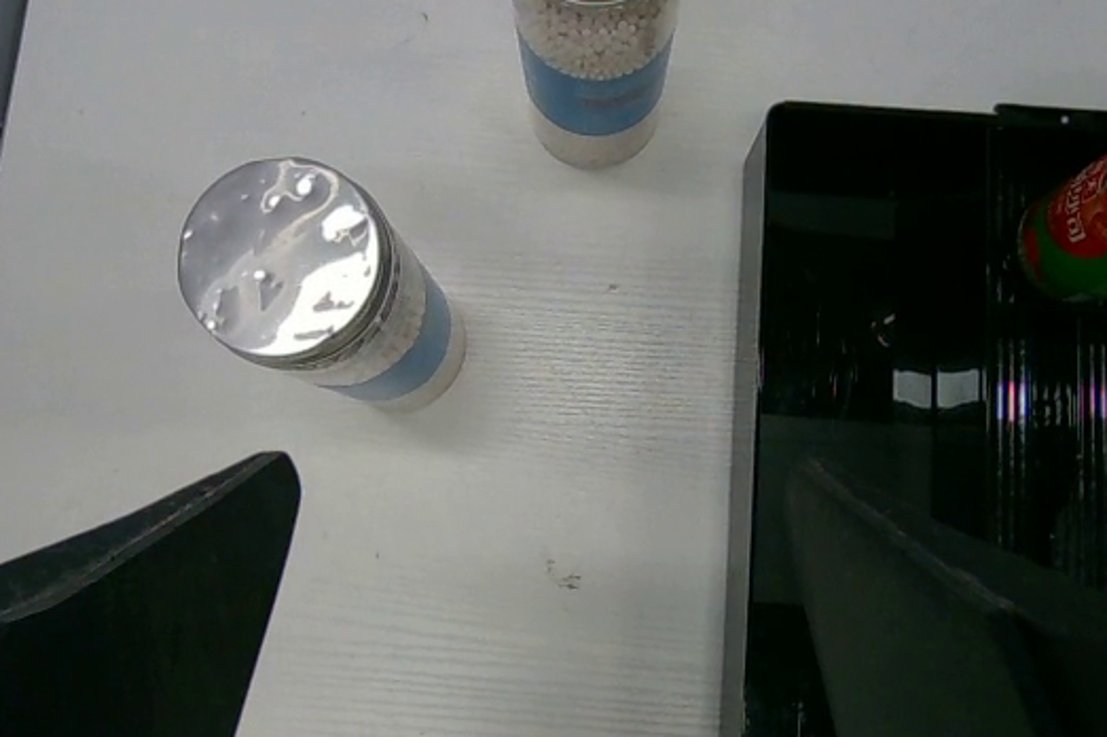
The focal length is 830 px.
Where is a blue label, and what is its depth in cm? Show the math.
Pixel: (576, 104)
Edges: (527, 86), (660, 88)
Apparent size = sqrt((660 - 527)**2 + (88 - 86)**2) = 133 px
Real size ~ 5.1 cm
Distance from the camera = focal length * real size / apparent size = 830 * 5.1 / 133 = 31.8 cm
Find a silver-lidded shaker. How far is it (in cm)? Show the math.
Pixel: (299, 278)
Edges: (254, 362), (390, 225)
Apparent size = sqrt((390 - 254)**2 + (362 - 225)**2) = 193 px
Real size ~ 5.2 cm
Distance from the camera = focal length * real size / apparent size = 830 * 5.2 / 193 = 22.4 cm
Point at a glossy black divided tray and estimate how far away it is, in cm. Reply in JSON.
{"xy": [1076, 437], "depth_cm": 34.9}
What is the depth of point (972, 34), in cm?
38.2
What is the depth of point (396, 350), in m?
0.27
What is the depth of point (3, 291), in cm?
37.8
